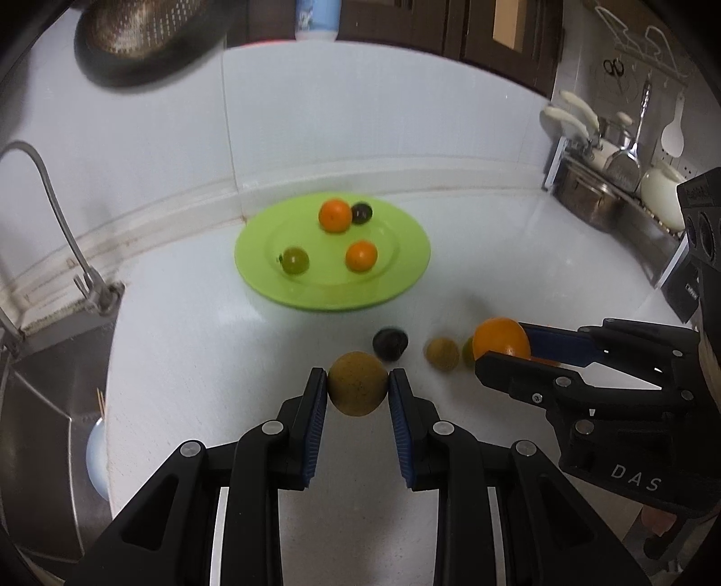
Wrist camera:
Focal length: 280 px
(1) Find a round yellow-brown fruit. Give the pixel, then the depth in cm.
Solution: [357, 383], 10.9 cm
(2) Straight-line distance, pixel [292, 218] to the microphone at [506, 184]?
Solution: Not in frame
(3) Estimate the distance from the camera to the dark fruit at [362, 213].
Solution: 32.9 cm
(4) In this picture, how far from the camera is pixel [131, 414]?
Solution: 16.3 cm
